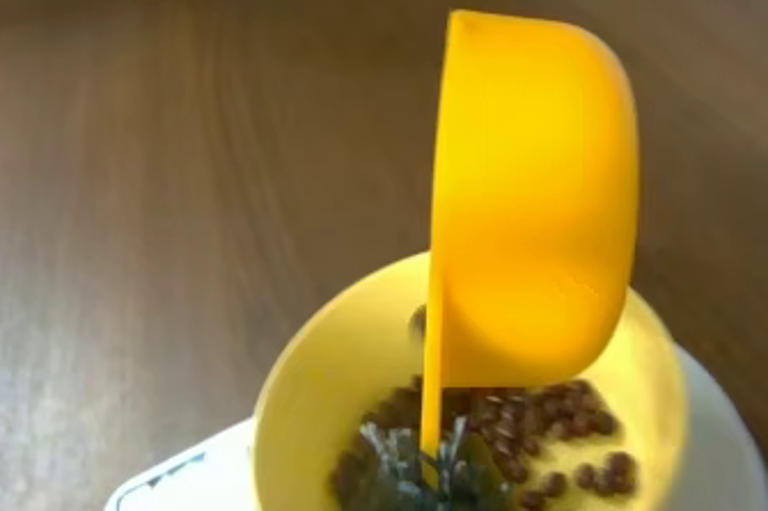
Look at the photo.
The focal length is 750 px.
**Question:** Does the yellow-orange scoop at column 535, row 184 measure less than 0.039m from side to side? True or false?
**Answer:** true

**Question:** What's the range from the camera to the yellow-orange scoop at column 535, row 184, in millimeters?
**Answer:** 101mm

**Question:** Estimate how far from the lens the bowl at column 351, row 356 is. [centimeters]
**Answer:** 24.3cm

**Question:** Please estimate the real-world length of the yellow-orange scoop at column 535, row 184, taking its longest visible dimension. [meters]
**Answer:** 0.055m

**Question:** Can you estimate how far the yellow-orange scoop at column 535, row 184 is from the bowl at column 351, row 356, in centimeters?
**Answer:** 15.7cm

